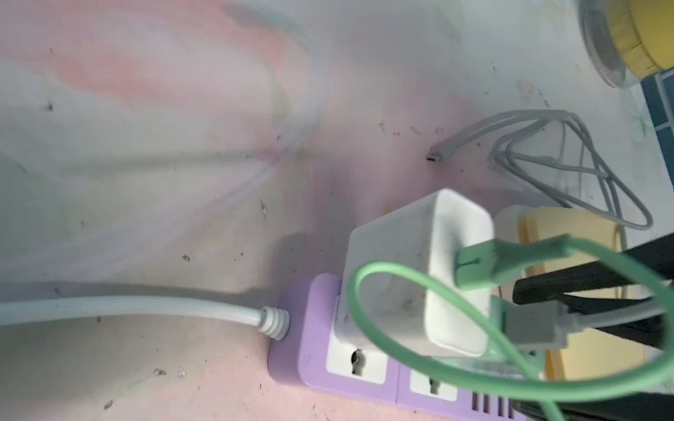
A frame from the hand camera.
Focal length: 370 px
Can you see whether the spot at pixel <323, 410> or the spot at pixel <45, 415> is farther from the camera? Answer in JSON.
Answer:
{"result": "spot at pixel <323, 410>"}
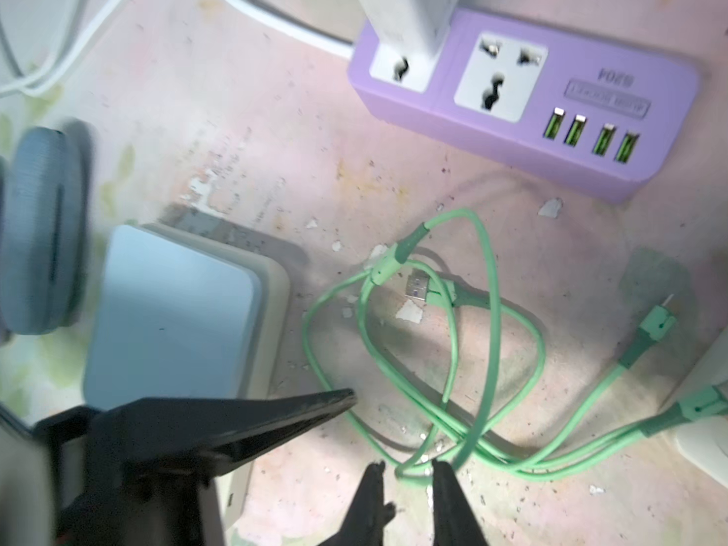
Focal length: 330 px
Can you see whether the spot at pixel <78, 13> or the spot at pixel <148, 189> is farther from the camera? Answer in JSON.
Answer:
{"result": "spot at pixel <78, 13>"}
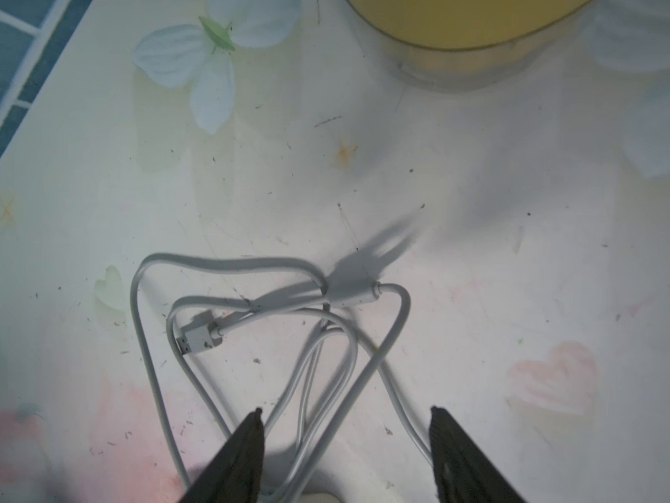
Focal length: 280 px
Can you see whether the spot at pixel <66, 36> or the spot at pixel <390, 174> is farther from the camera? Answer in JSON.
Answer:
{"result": "spot at pixel <66, 36>"}
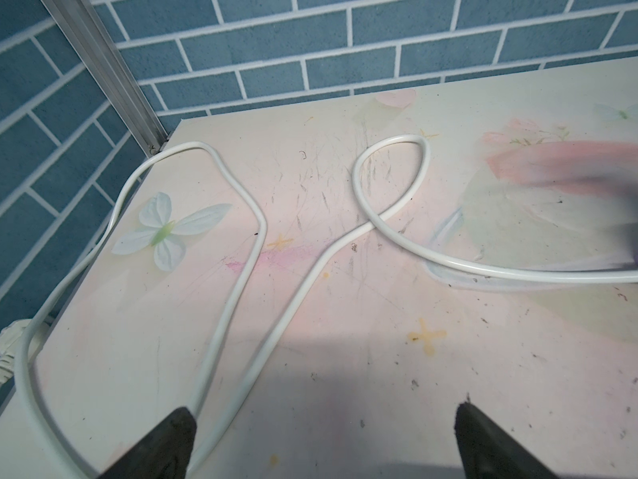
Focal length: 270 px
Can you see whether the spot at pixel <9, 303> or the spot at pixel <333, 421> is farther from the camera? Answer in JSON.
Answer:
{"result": "spot at pixel <9, 303>"}
